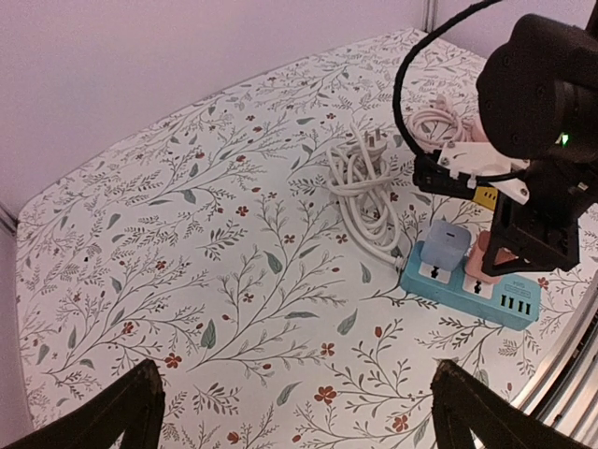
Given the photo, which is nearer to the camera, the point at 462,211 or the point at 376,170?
the point at 462,211

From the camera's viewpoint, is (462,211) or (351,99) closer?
(462,211)

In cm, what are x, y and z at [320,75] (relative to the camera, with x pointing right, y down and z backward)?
(5.0, -30.2, -62.0)

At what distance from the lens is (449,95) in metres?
0.542

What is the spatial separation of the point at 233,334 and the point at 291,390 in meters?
0.086

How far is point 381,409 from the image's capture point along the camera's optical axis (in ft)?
0.838

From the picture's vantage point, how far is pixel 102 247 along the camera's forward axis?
1.329 ft

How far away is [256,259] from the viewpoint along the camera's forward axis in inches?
14.57

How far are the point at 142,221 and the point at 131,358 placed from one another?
0.200 metres

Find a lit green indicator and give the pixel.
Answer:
(563, 139)

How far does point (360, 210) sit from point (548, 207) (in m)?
0.241

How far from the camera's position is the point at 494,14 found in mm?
595

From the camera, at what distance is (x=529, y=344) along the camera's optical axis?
26.4cm

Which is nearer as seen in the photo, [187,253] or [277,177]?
[187,253]

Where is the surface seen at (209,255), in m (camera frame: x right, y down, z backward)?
(-0.106, 0.044, -0.379)

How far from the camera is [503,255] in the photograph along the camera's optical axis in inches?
9.86

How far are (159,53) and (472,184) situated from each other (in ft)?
1.817

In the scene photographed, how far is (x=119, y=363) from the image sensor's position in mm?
301
